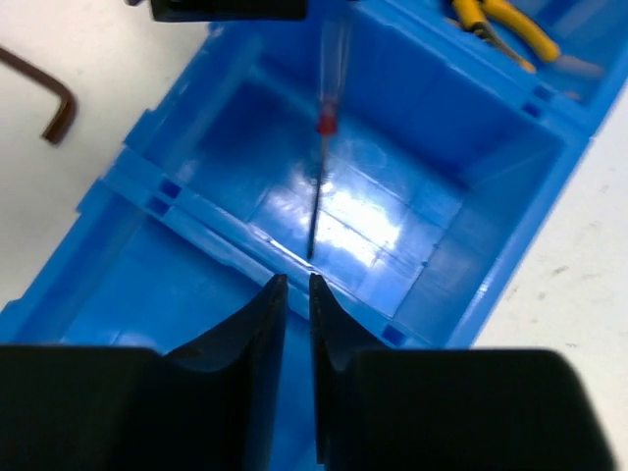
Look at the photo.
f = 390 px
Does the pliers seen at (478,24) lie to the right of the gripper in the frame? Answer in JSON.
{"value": true}
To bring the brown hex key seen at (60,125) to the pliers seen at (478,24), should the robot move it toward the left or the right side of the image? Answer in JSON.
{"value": "right"}
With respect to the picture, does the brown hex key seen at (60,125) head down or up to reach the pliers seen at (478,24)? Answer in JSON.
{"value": "up"}
